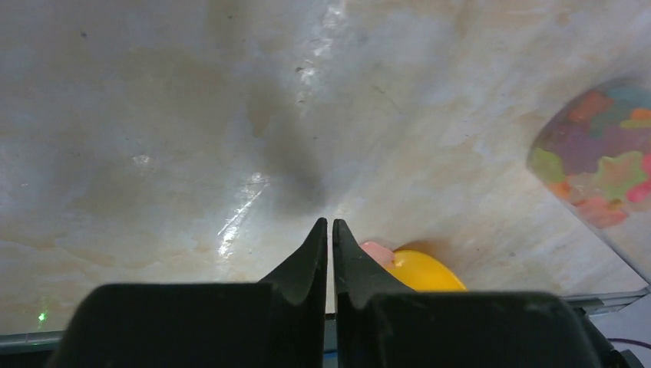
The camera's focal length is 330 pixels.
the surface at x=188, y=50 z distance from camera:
9.1 cm
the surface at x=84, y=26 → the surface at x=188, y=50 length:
2.4 cm
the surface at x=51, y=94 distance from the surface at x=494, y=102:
15.5 cm
